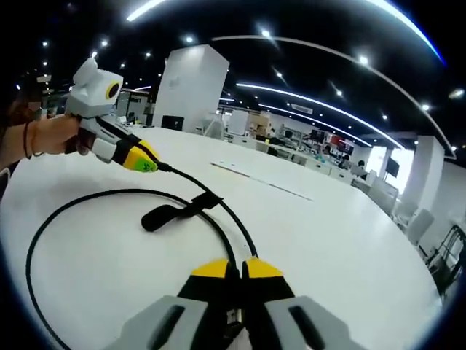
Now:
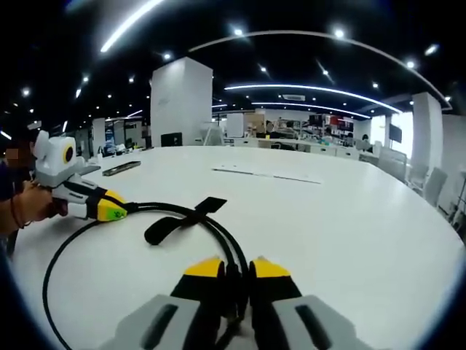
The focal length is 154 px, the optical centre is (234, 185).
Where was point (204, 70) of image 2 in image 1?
[221, 61]
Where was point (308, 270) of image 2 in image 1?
[291, 278]
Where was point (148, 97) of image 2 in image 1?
[160, 75]
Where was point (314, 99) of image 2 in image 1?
[321, 115]
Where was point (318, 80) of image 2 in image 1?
[330, 98]
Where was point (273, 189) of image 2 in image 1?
[267, 196]
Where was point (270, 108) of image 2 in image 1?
[276, 113]
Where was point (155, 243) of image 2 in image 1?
[150, 230]
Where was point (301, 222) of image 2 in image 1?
[289, 234]
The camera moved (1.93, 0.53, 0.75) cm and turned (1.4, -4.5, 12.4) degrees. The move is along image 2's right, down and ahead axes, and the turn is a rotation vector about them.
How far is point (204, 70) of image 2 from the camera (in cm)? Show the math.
Match in image 1: (221, 61)
Lens distortion: too large to triangulate
Estimated depth ≈ 247.8 cm
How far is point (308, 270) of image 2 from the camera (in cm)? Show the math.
Match in image 1: (291, 278)
Lens distortion: too large to triangulate
Estimated depth ≈ 10.9 cm
